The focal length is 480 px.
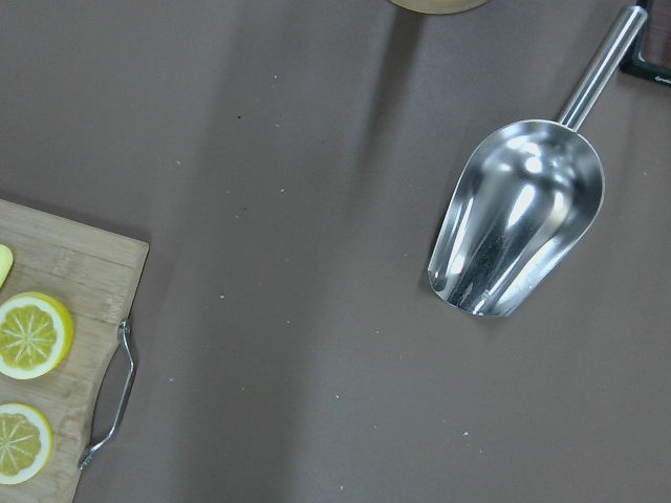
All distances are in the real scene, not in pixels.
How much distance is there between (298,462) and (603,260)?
0.926 feet

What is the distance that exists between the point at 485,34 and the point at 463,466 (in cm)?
33.8

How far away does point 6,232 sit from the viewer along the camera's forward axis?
1.204ft

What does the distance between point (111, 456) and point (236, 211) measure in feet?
0.698

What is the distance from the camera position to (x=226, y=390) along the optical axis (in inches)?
14.77

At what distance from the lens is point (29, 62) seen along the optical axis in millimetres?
389

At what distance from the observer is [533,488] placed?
1.208 ft

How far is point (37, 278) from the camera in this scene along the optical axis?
364 mm

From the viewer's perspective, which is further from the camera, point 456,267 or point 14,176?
point 14,176

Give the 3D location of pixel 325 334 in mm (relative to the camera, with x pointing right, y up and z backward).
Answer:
(-9, -66, -376)

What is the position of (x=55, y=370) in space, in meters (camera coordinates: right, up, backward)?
(-0.209, -0.090, -0.359)

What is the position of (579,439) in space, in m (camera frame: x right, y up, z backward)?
(0.185, -0.145, -0.369)

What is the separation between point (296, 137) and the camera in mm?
383

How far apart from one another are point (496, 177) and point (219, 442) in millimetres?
288

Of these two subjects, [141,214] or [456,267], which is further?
[141,214]

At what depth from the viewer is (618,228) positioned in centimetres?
37.6

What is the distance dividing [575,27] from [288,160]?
0.821 feet

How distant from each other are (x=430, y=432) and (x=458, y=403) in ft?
0.101

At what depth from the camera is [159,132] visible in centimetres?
38.5

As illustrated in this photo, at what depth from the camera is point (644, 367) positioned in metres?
0.371
